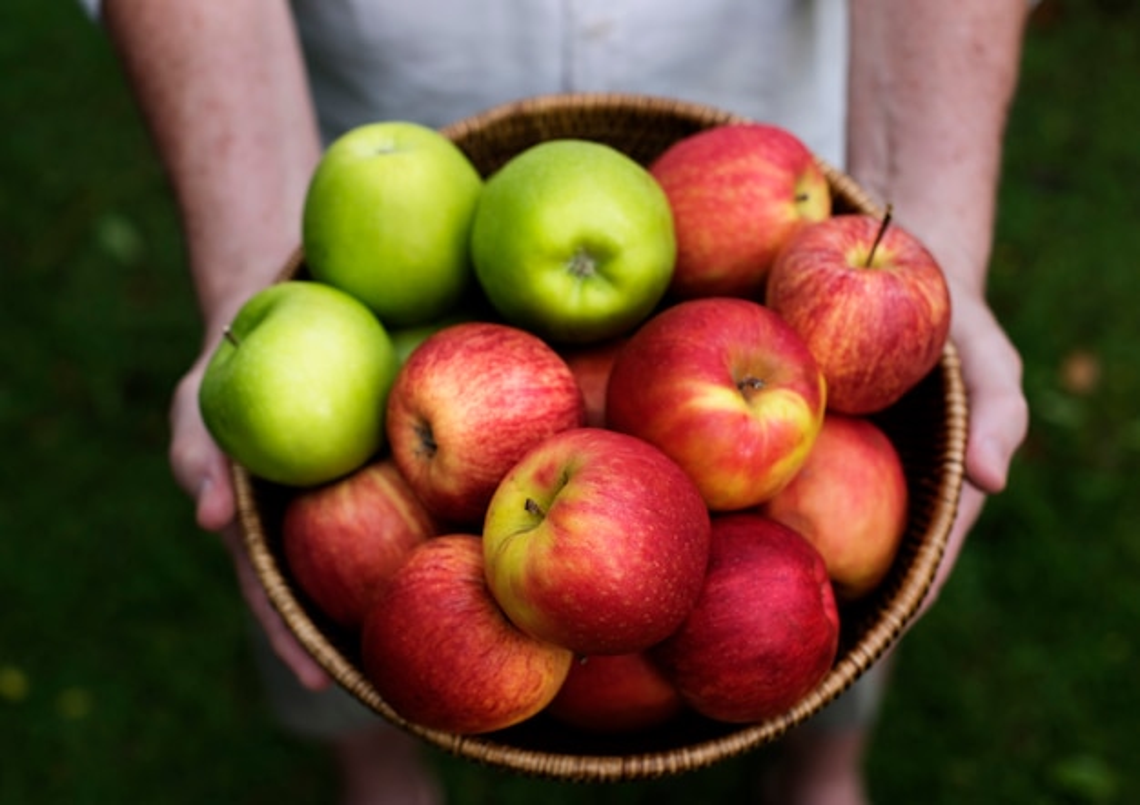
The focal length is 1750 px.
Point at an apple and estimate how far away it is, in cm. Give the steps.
Pixel: (596, 541)
Endpoints: (512, 468), (681, 620)
Size in pixels = sqrt((681 - 512)**2 + (620 - 468)**2) = 227 px
True size ~ 7.7 cm
Depth = focal length * true size / size in pixels = 1750 * 7.7 / 227 = 59.4 cm
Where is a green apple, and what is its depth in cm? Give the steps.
Pixel: (299, 385)
Endpoints: (264, 478), (335, 288)
Size in pixels = sqrt((335 - 264)**2 + (478 - 288)**2) = 203 px
True size ~ 7.7 cm
Depth = focal length * true size / size in pixels = 1750 * 7.7 / 203 = 66.4 cm
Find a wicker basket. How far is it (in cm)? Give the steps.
Pixel: (692, 734)
Endpoints: (578, 778), (736, 117)
Size in pixels = sqrt((736 - 578)**2 + (778 - 117)**2) = 680 px
True size ~ 26.2 cm
Depth = focal length * true size / size in pixels = 1750 * 26.2 / 680 = 67.4 cm
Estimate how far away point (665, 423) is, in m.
0.631
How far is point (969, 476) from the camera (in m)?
0.686
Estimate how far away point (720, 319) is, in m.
0.647
